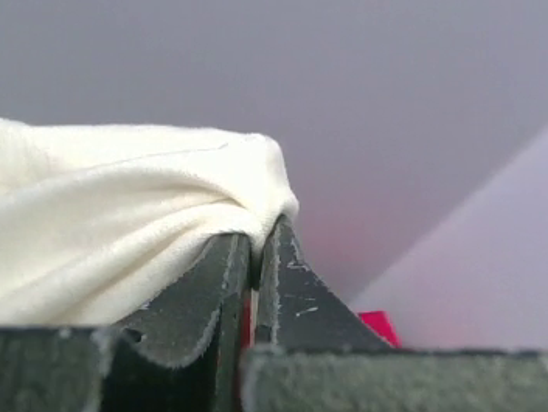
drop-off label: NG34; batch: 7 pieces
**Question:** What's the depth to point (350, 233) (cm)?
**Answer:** 101.7 centimetres

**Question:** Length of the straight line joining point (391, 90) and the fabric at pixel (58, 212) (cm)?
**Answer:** 68.4 centimetres

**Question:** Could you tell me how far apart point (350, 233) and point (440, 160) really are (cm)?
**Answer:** 19.1 centimetres

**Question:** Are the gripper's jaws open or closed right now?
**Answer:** Closed, pinching cloth

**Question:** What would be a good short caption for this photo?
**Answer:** Gripper pinching a cream cloth

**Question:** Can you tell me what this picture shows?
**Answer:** A dark, scuffed gripper pinches the end of a cream-coloured cloth against a plain grey background, with a bit of bright pinkish-red showing behind it.

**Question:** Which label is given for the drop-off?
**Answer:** The drop-off label is NG34.

